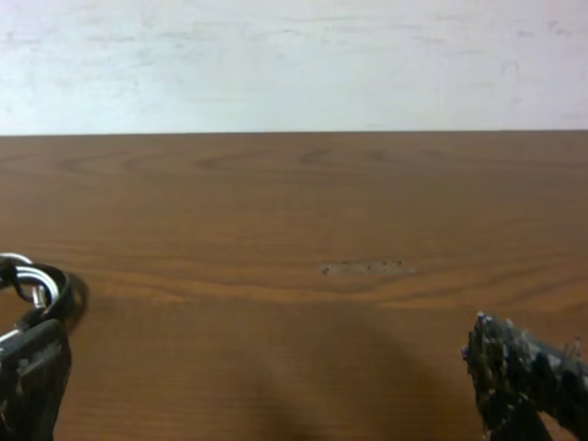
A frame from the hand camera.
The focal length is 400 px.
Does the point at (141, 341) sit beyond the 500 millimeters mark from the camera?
No.

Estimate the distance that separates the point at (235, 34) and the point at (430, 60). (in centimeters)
26.6 centimeters.

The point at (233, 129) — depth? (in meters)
0.606 meters.

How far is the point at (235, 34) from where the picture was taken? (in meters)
0.531 meters.

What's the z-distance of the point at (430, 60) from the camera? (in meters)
0.552 meters.

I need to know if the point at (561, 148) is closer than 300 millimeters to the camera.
No.

